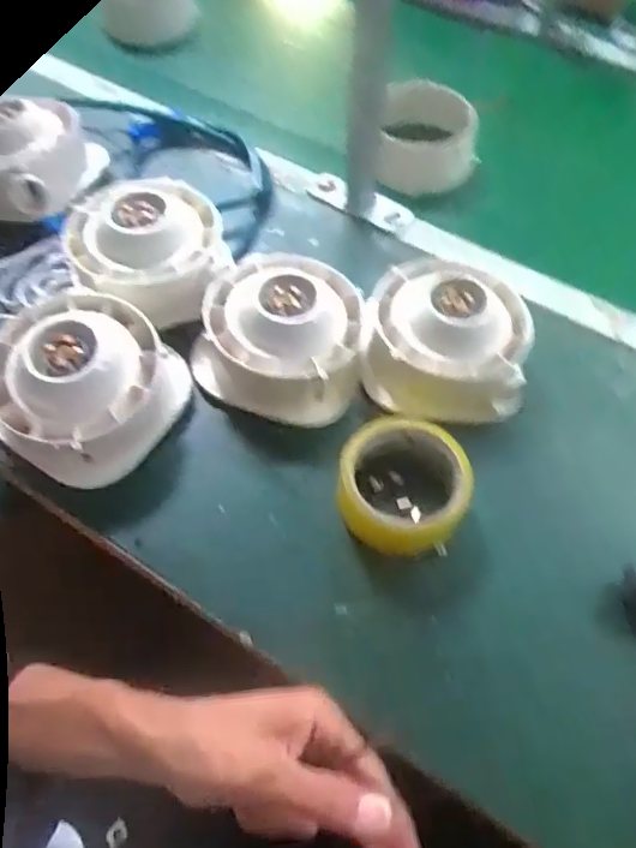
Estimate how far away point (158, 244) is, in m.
0.560
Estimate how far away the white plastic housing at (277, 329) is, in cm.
57.3
